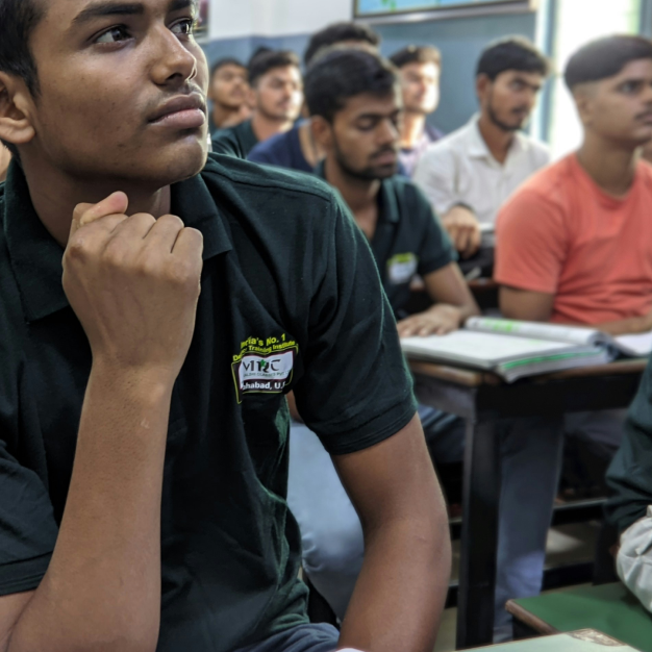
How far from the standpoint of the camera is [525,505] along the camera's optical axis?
218cm

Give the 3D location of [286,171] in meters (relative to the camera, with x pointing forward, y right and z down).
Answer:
(1.07, -0.04, -0.18)

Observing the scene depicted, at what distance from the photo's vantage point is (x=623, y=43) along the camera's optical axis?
281cm

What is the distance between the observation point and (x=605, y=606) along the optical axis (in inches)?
50.0

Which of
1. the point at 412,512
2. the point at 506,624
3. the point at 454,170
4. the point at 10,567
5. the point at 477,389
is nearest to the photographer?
the point at 10,567

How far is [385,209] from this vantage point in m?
2.51

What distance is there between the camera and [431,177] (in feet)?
13.3

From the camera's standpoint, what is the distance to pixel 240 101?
546cm

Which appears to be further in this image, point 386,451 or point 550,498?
point 550,498

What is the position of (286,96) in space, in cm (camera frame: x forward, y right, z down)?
(478, -20, -117)

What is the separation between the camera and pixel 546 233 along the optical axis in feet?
8.46

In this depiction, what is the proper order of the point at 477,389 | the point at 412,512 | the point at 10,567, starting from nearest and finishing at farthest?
1. the point at 10,567
2. the point at 412,512
3. the point at 477,389

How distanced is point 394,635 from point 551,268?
5.90ft

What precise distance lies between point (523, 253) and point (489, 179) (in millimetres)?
1591

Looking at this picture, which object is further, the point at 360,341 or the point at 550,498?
the point at 550,498

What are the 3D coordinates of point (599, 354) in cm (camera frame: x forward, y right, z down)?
(185, 53, 6)

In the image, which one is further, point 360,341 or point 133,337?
point 360,341

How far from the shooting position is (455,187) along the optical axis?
408 cm

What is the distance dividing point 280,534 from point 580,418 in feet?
4.82

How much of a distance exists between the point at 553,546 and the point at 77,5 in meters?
2.36

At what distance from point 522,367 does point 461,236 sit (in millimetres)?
1292

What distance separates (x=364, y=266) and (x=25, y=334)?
36 cm

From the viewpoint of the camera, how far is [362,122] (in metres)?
2.65
